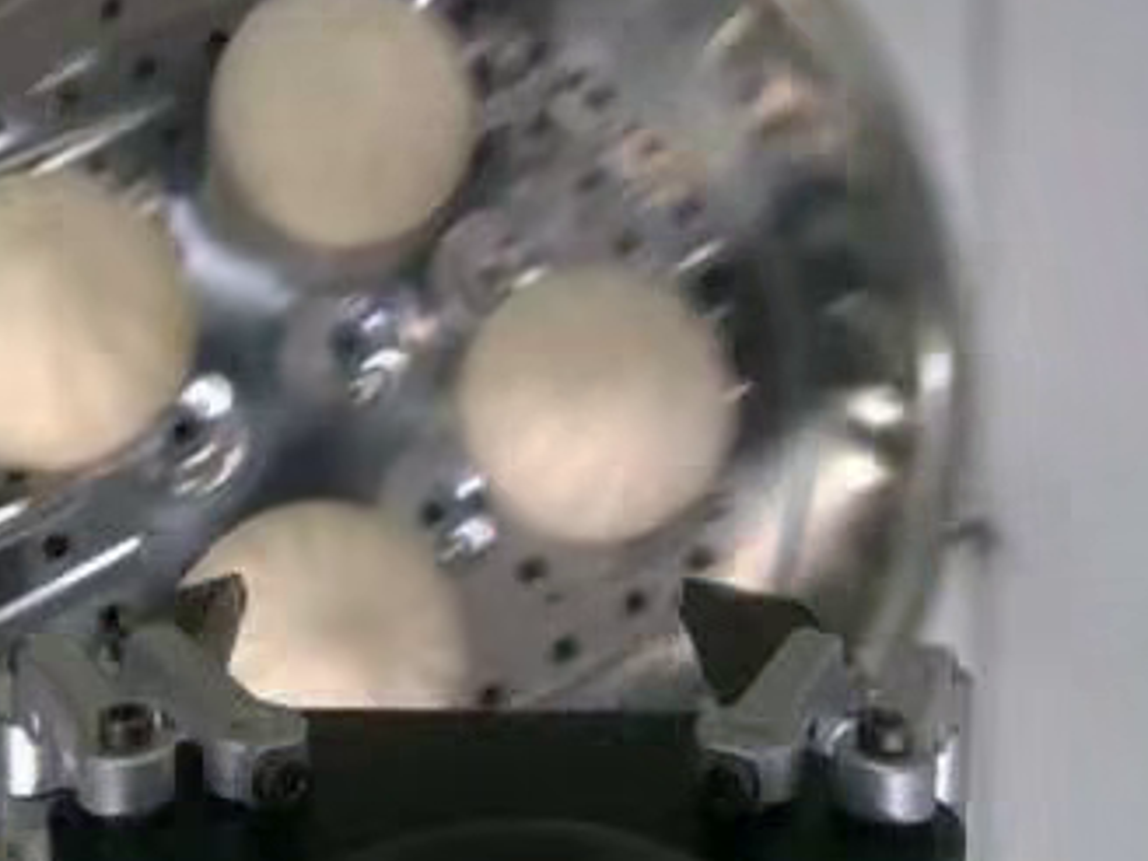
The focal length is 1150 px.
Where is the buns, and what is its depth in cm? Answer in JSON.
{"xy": [337, 117], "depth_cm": 30.4}
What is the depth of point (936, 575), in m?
0.264
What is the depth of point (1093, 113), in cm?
57.7
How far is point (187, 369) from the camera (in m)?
0.296
